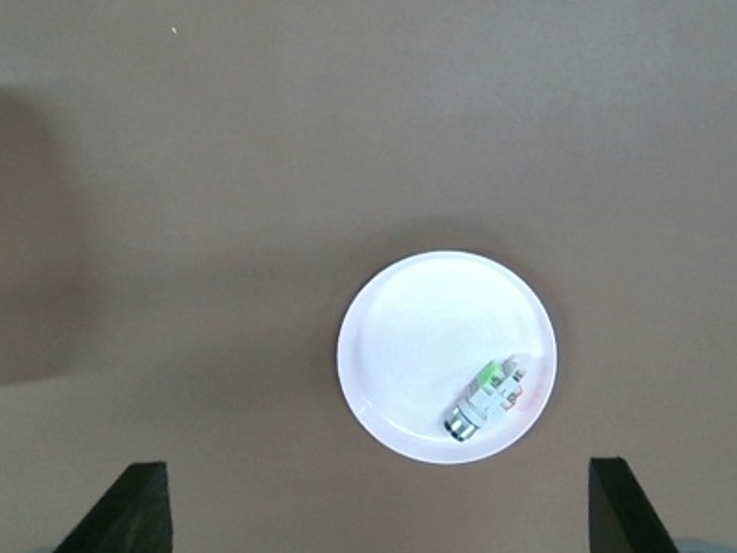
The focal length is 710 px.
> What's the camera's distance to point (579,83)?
~56.1 centimetres
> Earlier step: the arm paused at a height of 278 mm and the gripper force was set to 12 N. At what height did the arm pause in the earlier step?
The arm paused at a height of 278 mm.
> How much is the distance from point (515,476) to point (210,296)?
~30.9 centimetres
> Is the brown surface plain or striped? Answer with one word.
Plain
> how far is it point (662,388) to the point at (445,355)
~19.0 centimetres
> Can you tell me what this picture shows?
A small device with white, green and metallic parts rests on a round white plate on a brownish surface, with two dark gripper fingers at the bottom edge.
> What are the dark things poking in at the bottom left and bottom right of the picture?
They are the fingers of the gripper.
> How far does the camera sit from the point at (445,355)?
~61.0 centimetres
